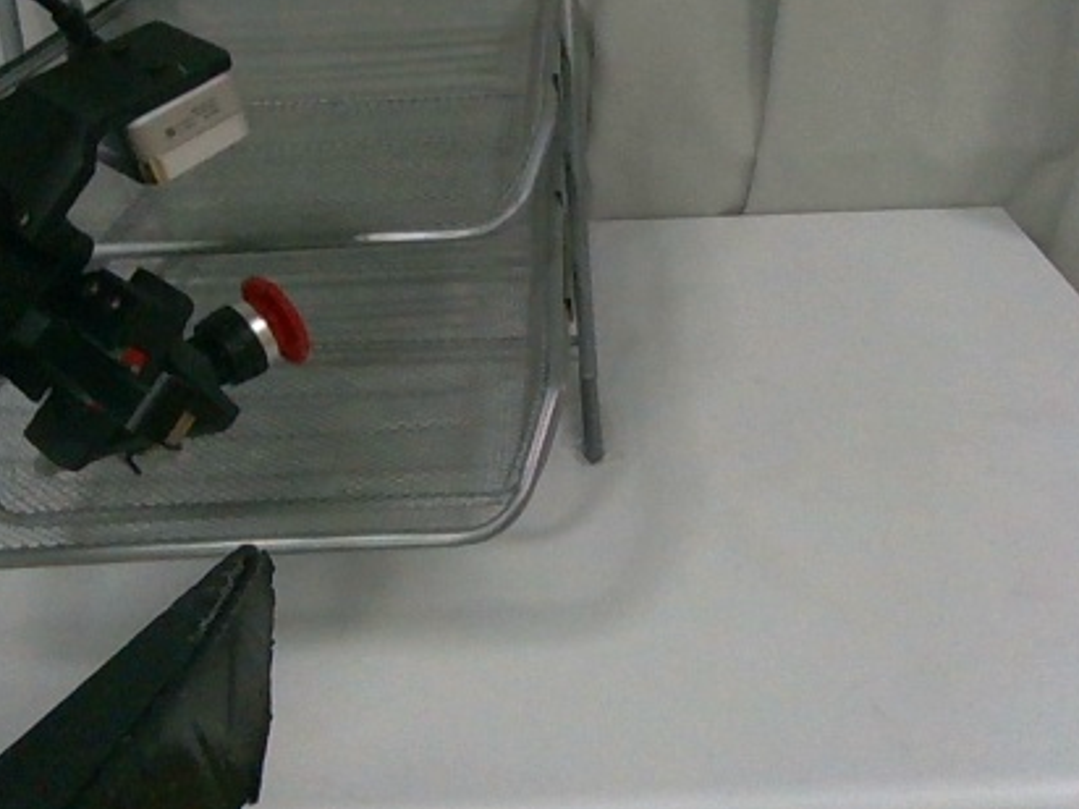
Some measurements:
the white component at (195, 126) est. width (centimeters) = 2.1
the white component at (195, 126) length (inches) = 1.4
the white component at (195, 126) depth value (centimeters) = 30.2
